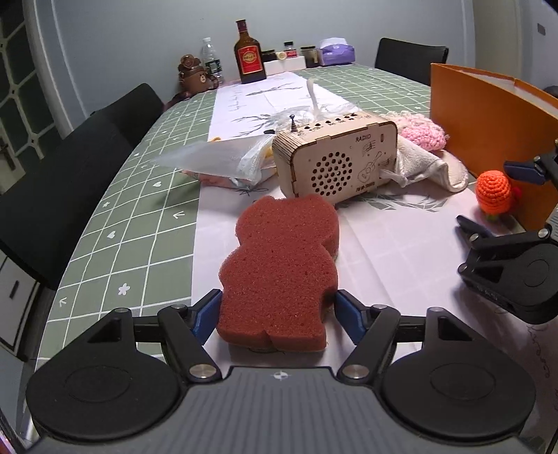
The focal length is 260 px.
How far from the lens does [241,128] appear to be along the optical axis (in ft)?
1.492

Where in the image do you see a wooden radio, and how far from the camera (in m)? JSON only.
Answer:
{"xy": [335, 157], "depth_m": 0.207}

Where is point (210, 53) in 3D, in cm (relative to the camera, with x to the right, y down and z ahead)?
(-28.2, -72.4, 84.3)

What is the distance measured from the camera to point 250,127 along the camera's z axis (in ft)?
1.466

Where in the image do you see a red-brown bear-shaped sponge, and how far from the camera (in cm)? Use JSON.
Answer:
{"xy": [279, 269], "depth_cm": 15.1}

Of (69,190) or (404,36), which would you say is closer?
(69,190)

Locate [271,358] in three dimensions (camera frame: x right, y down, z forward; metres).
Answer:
(-0.005, 0.078, 0.150)

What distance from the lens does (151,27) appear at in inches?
28.07

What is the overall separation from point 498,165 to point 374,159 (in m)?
0.148

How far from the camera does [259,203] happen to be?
19.9cm

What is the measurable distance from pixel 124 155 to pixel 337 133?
0.498m

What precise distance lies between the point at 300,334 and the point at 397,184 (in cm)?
20.4

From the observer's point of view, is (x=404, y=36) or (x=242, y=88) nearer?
(x=242, y=88)

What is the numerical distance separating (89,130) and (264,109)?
1.286ft

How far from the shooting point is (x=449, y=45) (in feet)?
3.024

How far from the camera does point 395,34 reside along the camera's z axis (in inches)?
35.13

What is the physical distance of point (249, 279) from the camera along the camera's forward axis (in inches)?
5.82

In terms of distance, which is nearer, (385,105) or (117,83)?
(385,105)

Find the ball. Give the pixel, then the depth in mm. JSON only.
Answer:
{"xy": [494, 190], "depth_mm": 171}

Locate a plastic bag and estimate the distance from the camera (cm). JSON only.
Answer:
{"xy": [216, 157], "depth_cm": 25.8}

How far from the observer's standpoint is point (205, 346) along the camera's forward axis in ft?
0.529
